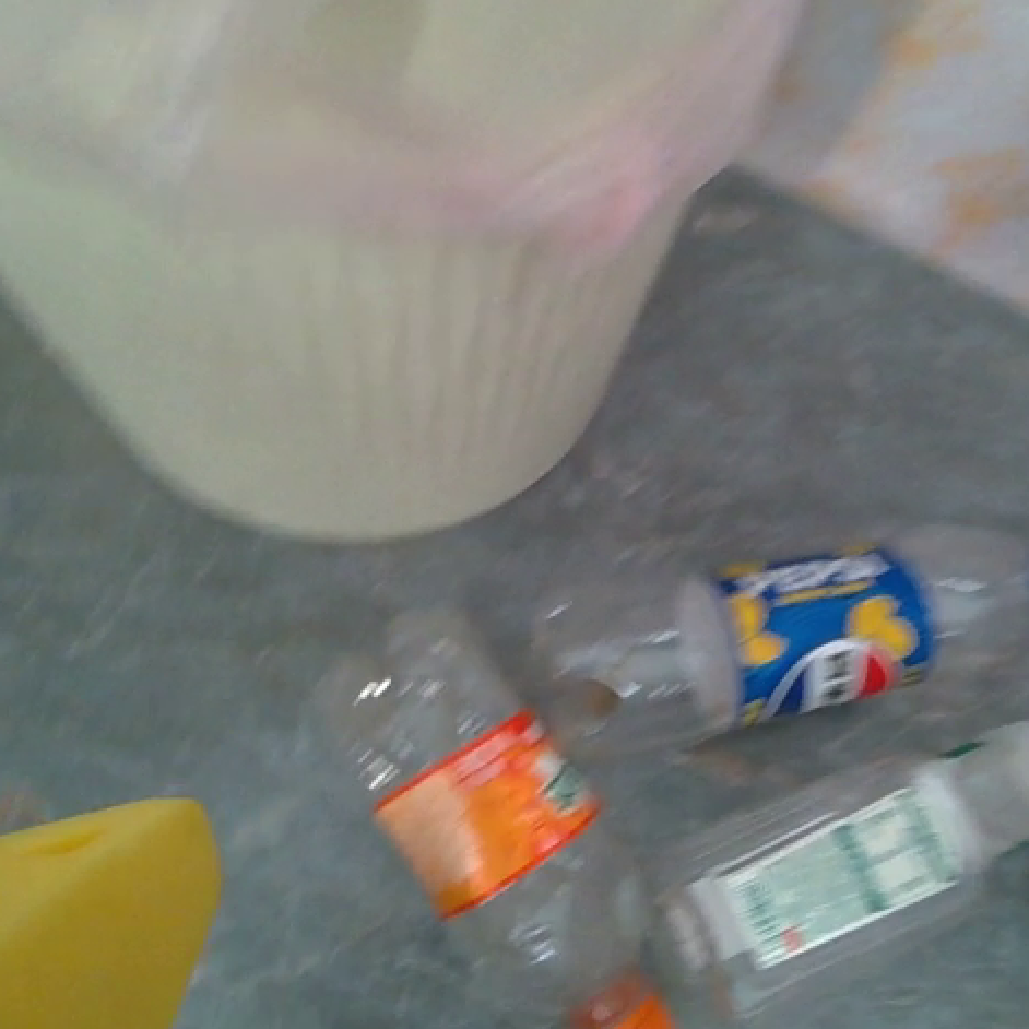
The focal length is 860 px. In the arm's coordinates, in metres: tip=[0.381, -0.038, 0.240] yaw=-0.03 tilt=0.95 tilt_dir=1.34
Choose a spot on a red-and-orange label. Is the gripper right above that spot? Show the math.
Red-and-orange label: at (481, 818)
Where the gripper would land: (491, 919)
Gap right in the image ~ -0.005 m
Gap up in the image ~ 0.028 m
Image right, in the arm's axes = (cos(yaw), sin(yaw)) = (cos(-0.03), sin(-0.03)) = (1.000, -0.030)
Image up, in the arm's axes = (-sin(yaw), cos(yaw)) = (0.030, 1.000)
Move = gap right * image right + gap up * image up = -0.005 * (1.000, -0.030) + 0.028 * (0.030, 1.000) = (-0.004, 0.028) m
Target = tip + move = (0.381, -0.038) + (-0.004, 0.028) = (0.377, -0.010) m
Length of the move = sqrt((-0.004)**2 + 0.028**2) = 0.028 m
Lined up (within 0.02 m)? 0.028 >= 0.02, so no
